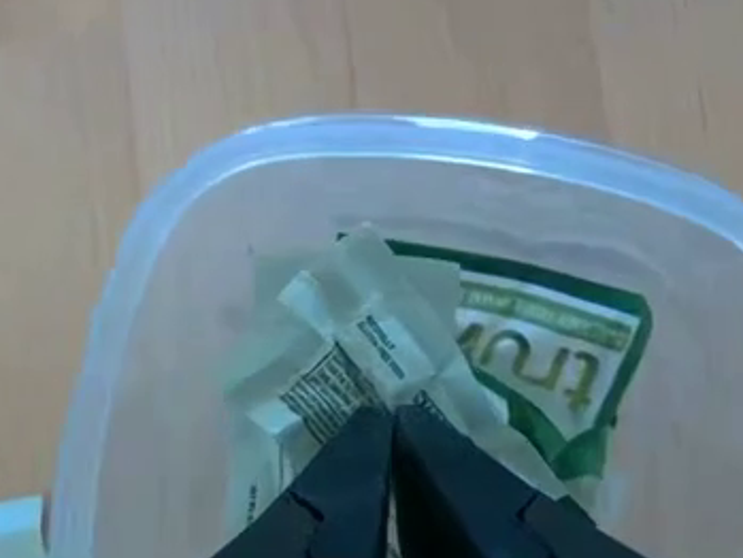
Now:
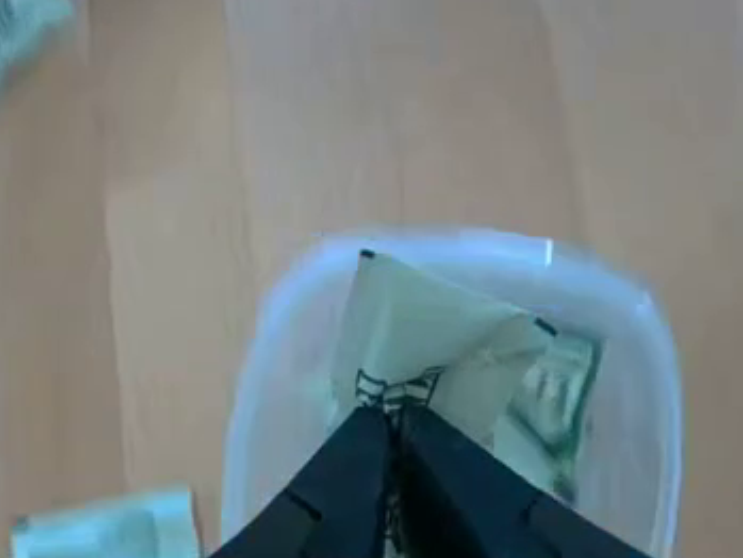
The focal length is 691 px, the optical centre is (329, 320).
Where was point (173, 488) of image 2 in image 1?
[17, 497]
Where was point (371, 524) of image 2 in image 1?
on the gripper
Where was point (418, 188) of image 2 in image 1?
[382, 73]
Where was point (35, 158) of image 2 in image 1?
out of view
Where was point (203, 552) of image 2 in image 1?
out of view
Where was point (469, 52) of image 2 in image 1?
out of view
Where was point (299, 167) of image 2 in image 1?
[210, 35]
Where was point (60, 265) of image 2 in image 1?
out of view
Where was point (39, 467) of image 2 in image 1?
out of view
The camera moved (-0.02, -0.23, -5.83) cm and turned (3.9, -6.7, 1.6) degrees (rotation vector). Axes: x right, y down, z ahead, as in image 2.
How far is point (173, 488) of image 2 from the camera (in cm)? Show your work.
In image 1: (17, 497)
Lens distortion: small
Corrected for the turn = (17, 497) rotated by (-3.9, 6.7, -1.6) degrees = (110, 546)
Parallax in x = 110 - 173 = -63 px
Pixels from centre = 110 - 329 = -219 px
Depth = (focal length * move right - pixels from centre * move ahead) / parallax = (691 * (-0.02) - (-219) * (-5.83)) / (-63) = (-13.82 - 1276.77) / (-63) = -1290.59 / (-63) = 20.5 cm
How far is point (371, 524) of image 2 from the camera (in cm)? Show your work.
In image 1: it moves with the camera, so can't triangulate
Depth by eye ~ 6.8 cm
